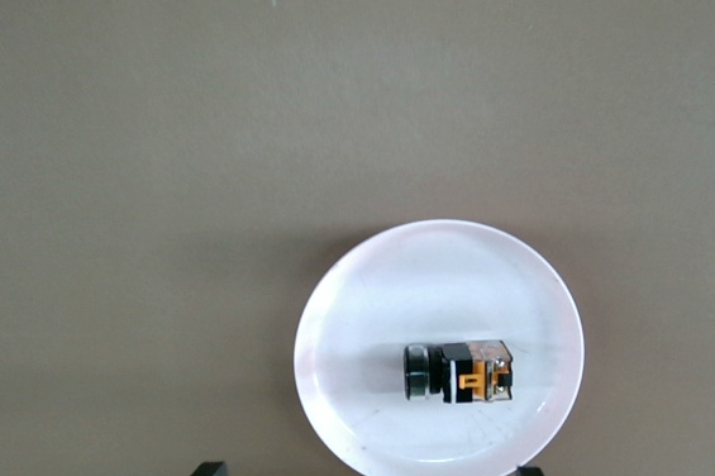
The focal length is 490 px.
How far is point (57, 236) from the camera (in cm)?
30.0
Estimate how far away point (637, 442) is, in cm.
35.0
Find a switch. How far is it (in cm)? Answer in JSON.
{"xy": [461, 372], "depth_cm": 29.5}
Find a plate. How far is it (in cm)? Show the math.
Location: (367, 310)
Endpoints: (294, 357), (584, 357)
Apparent span = 584 - 294 = 290 px
True span ≈ 18.4 cm
Depth = focal length * true span / apparent span = 490 * 18.4 / 290 = 31.1 cm
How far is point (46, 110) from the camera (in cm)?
28.3
